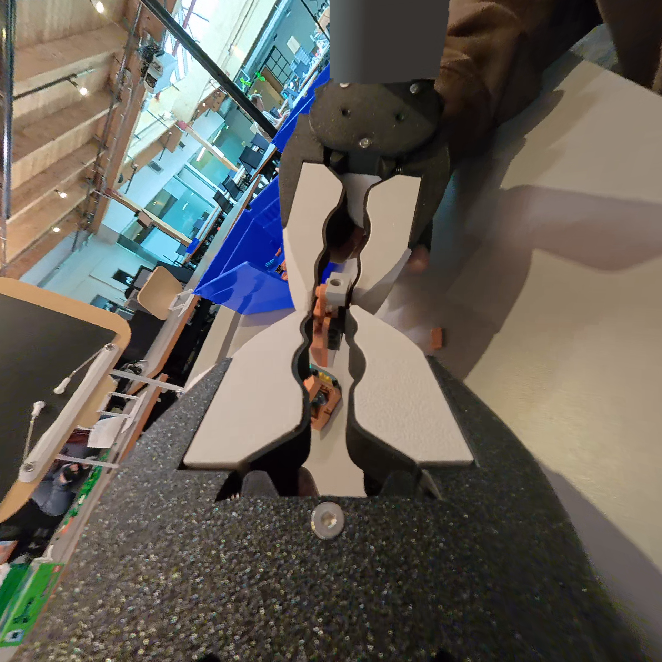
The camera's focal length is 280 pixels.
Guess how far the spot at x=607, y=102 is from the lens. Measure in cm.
Roughly 19.3 cm.
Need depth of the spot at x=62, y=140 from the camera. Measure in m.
Roughly 4.664 m.
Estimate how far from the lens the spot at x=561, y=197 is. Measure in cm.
Roughly 18.2 cm.
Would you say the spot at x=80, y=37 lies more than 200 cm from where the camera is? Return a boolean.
True
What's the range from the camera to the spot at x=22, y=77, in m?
Roughly 3.062 m.
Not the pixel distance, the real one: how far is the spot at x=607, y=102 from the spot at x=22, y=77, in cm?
Roughly 530.2 cm.
